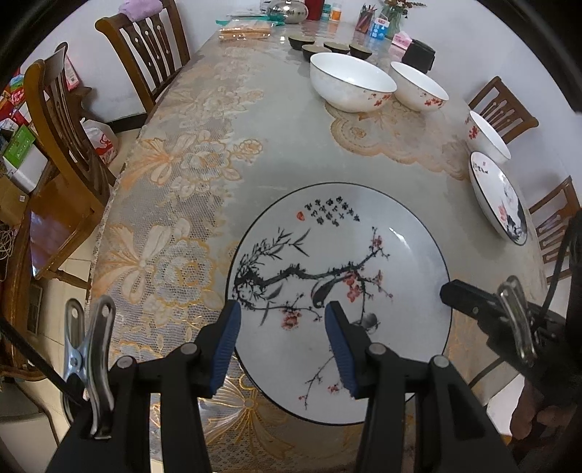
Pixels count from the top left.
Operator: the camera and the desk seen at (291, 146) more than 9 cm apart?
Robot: yes
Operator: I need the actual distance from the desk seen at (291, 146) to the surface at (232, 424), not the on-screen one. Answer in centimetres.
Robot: 27.8 cm
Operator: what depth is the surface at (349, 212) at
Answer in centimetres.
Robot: 17.8 cm
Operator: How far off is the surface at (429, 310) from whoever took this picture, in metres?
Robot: 0.138 m
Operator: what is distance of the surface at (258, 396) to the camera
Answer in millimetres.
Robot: 146 mm
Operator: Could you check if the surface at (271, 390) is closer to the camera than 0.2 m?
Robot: yes
